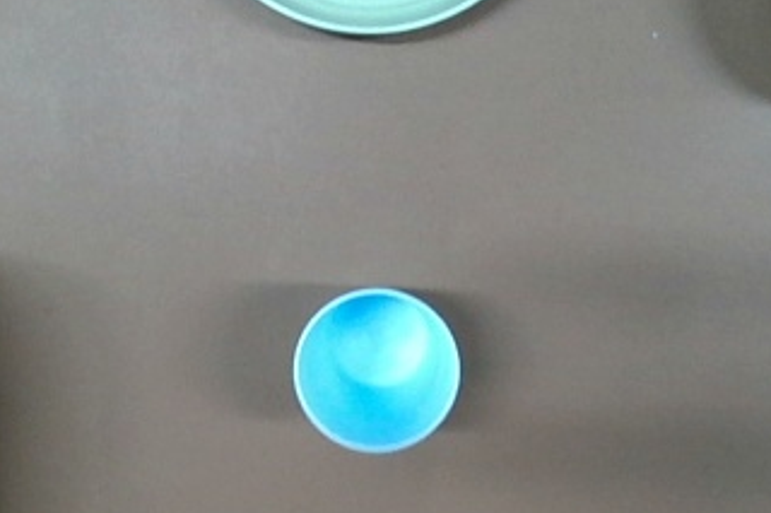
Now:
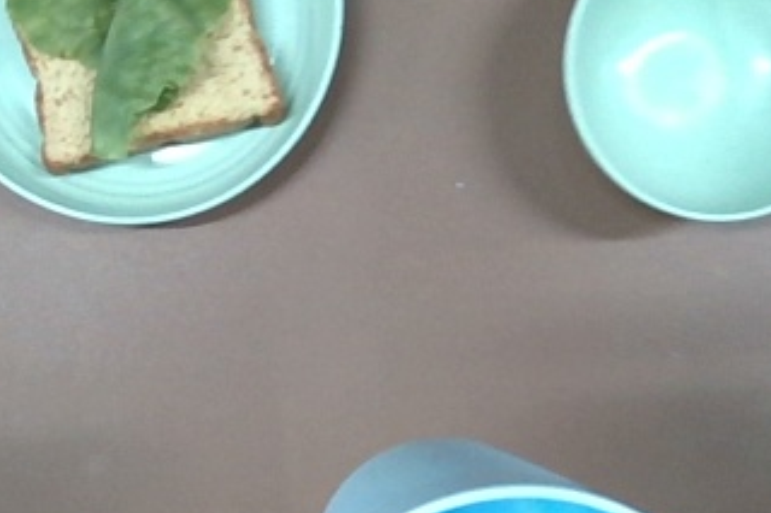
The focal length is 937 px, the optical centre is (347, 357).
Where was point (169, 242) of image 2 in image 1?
[372, 56]
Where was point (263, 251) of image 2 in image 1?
[459, 76]
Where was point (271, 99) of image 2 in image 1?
out of view
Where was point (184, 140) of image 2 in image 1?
out of view
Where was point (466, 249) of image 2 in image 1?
[650, 98]
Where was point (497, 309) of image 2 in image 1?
[670, 159]
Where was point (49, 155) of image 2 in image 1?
out of view
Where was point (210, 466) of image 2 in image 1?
[380, 273]
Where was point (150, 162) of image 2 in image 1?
out of view
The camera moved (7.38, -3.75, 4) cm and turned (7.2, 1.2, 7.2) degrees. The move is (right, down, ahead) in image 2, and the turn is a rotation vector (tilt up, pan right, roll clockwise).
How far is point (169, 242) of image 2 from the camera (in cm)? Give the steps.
Same point in image 1: (372, 56)
Lens distortion: small
Without the rotation = (372, 56) rotated by (-7.2, -1.2, -7.2) degrees = (322, 182)
Shift in x = 322 − 169 = 153 px
Pixels from centre = 322 − 347 = -25 px
Depth = (focal length × move right − pixels from centre × move ahead) ÷ shift = (937 × 7.38 − (-25) × 4) ÷ 153 = (6915.06 − (-100)) ÷ 153 = 7015.06 ÷ 153 = 45.9 cm
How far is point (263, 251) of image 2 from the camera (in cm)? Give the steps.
Same point in image 1: (459, 76)
Lens distortion: small
Without the rotation = (459, 76) rotated by (-7.2, -1.2, -7.2) degrees = (408, 190)
Shift in x = 408 − 263 = 145 px
Pixels from centre = 408 − 347 = 61 px
Depth = (focal length × move right − pixels from centre × move ahead) ÷ shift = (937 × 7.38 − 61 × 4) ÷ 145 = (6915.06 − 244) ÷ 145 = 6671.06 ÷ 145 = 46.0 cm
